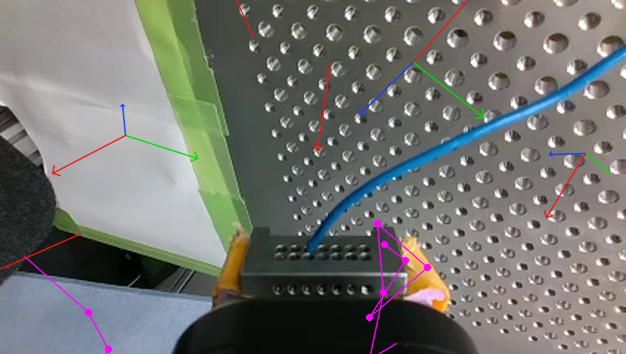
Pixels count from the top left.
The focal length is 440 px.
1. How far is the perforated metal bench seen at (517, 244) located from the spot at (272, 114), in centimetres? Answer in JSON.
{"answer_cm": 17.2}
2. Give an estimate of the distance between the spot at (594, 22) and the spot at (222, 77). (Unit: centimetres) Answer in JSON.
{"answer_cm": 19.7}
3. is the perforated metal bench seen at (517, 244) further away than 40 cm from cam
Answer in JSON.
{"answer": false}
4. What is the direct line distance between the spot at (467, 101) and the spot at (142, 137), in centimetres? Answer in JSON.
{"answer_cm": 26.0}
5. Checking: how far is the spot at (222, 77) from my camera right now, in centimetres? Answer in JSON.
{"answer_cm": 27.8}
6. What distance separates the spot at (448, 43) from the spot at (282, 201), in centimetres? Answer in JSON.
{"answer_cm": 17.7}
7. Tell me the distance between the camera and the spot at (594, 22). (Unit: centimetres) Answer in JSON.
{"answer_cm": 17.7}
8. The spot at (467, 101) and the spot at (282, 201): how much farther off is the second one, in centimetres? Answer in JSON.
{"answer_cm": 11.8}
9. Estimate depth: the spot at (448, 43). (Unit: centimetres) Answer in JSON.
{"answer_cm": 20.7}
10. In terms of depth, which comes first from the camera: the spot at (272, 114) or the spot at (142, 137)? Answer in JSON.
{"answer": "spot at (272, 114)"}
